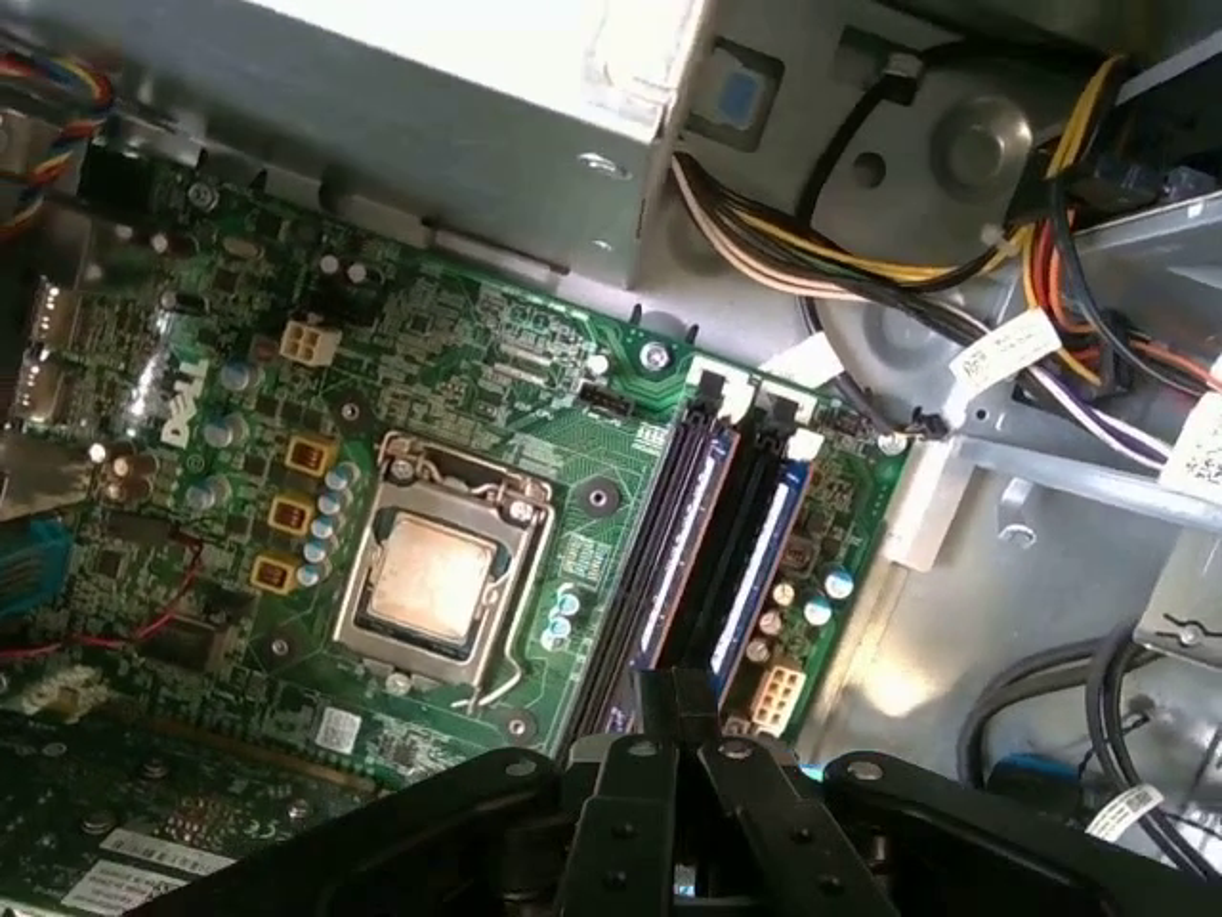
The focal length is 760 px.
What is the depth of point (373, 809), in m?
0.10
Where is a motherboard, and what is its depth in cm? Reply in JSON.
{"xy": [384, 535], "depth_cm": 21.7}
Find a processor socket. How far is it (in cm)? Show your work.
Position in the image: (461, 524)
Endpoints: (412, 673), (475, 459)
Span in pixels = sqrt((475 - 412)^2 + (673 - 459)^2) = 223 px
Actual span: about 6.7 cm
Depth = focal length * actual span / span in pixels = 760 * 6.7 / 223 = 22.8 cm
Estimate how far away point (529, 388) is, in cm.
21.4
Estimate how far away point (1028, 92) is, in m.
0.21
